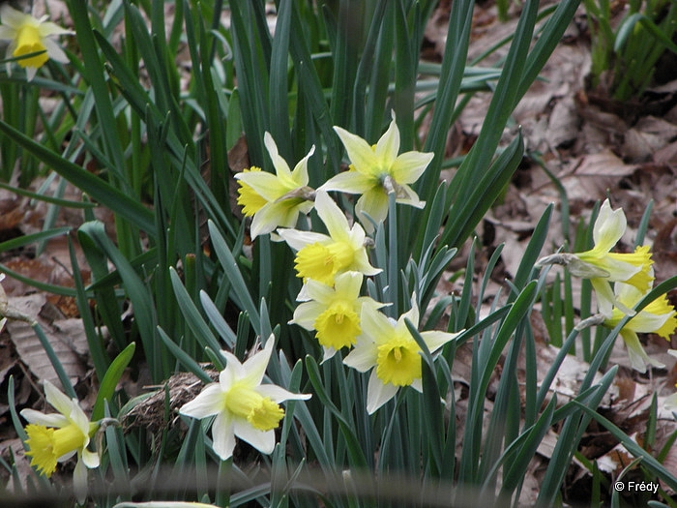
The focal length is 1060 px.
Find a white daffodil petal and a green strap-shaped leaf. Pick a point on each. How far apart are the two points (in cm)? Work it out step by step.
White daffodil petal: at (349, 183), depth ≈ 56.1 cm
Green strap-shaped leaf: at (112, 380), depth ≈ 58.4 cm
Difference in the image plane ≈ 16.8 cm
Depth difference = 58.4 − 56.1 = 2.3 cm
Distance = √(difference in the image plane² + depth difference²) = √(16.8² + 2.3²) = 17.0 cm
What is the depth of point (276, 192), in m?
0.571
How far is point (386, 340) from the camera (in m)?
0.518
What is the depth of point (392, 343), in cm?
51.4
